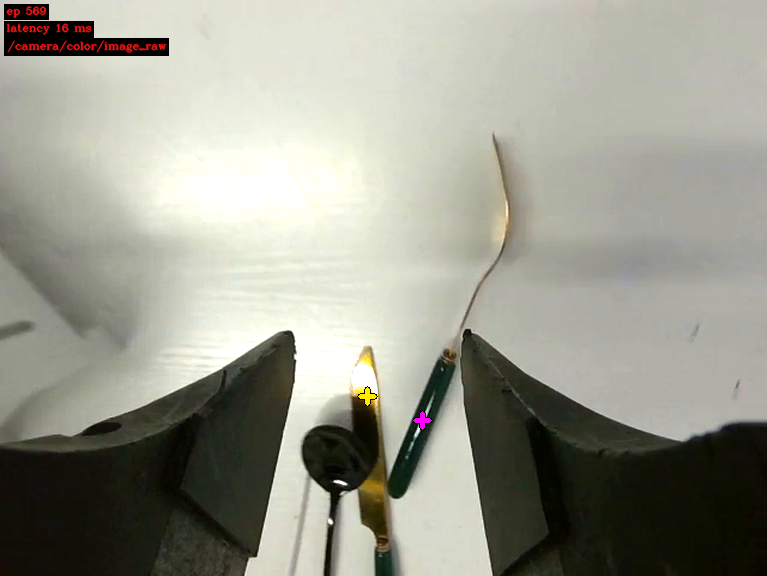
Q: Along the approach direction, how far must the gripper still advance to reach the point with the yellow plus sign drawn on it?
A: 35 millimetres
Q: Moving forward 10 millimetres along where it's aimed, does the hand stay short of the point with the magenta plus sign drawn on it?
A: yes
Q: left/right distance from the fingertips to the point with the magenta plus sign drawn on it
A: 20 millimetres right
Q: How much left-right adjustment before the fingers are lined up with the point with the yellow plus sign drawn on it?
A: 9 millimetres left
